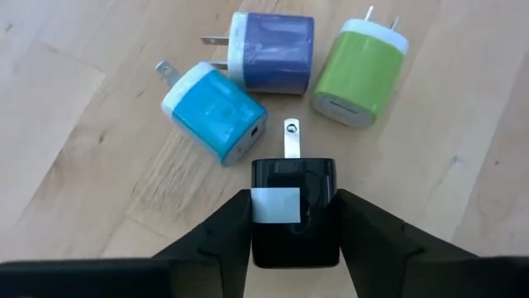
Which way must the black plug seen at (294,210) move to reach the blue plug seen at (213,112), left or right? -> Left.
Looking at the gripper camera image, is the green plug seen at (360,74) narrower than 1.5 cm? Yes or no? -> No.
To place the green plug seen at (360,74) at the horizontal centre of the image, should we move it left or right? -> Left.
If the robot picked up the blue plug seen at (213,112) and carried it over to the black plug seen at (294,210), would it move up or down in the image? -> Down.
Can you tell me if the green plug seen at (360,74) is right or left of the purple plug seen at (271,54) in this shot? -> Right.
To bring the green plug seen at (360,74) over to the black plug seen at (294,210), does the robot need to move it down or up in the image? -> Down.
vertically in the picture, does the purple plug seen at (271,54) go down or up to reach the blue plug seen at (213,112)? -> Down.
